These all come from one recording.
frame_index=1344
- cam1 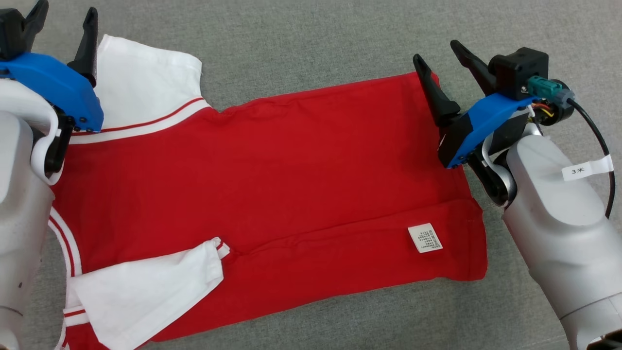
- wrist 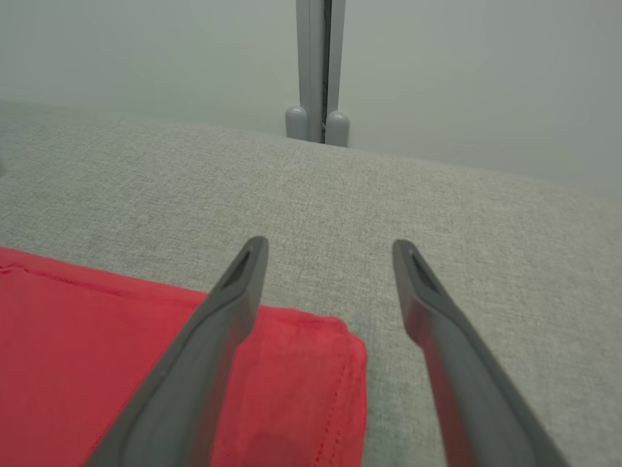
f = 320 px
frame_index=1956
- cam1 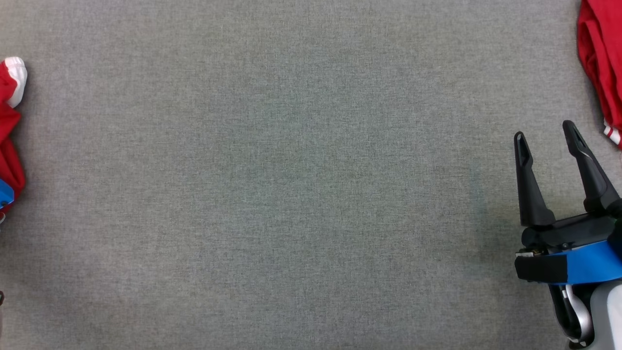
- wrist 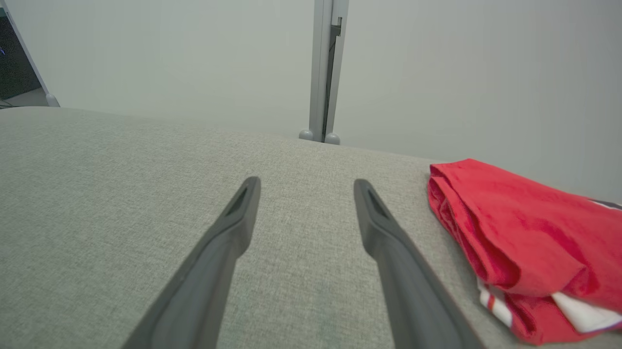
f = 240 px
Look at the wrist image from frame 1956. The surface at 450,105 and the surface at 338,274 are 0.497 m apart.
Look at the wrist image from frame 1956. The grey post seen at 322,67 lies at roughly 0.536 m from the camera.
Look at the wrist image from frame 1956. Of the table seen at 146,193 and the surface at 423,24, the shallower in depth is the table seen at 146,193.
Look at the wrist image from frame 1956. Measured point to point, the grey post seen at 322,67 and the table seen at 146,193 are 0.448 m apart.
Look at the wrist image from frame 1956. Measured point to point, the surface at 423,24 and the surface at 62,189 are 0.584 m apart.
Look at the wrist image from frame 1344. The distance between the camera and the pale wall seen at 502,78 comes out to 0.401 m.
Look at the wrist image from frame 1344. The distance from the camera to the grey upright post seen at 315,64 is 0.468 m.
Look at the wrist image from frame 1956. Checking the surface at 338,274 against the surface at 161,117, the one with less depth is the surface at 338,274.
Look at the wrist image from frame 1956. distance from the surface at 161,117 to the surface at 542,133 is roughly 0.994 m
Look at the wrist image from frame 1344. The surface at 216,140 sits 0.255 m from the camera.
